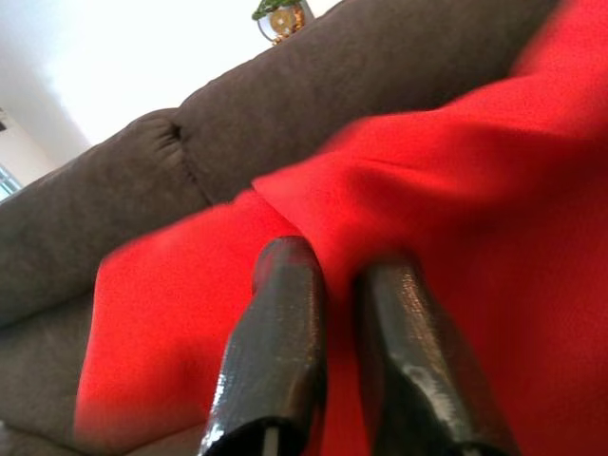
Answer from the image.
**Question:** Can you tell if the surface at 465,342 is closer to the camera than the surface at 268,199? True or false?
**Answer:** True

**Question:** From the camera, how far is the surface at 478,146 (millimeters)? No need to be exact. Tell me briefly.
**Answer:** In this image, the depth of the surface at 478,146 is roughly 84 mm.

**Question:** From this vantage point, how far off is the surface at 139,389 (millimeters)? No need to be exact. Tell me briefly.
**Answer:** The range from the camera to the surface at 139,389 is 91 mm.

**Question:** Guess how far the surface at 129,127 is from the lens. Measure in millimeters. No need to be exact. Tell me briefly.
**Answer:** From where the picture was taken, the surface at 129,127 is about 646 mm away.

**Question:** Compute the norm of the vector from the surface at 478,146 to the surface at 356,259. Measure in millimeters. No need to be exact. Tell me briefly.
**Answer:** The surface at 478,146 and the surface at 356,259 sit about 38 mm from each other.

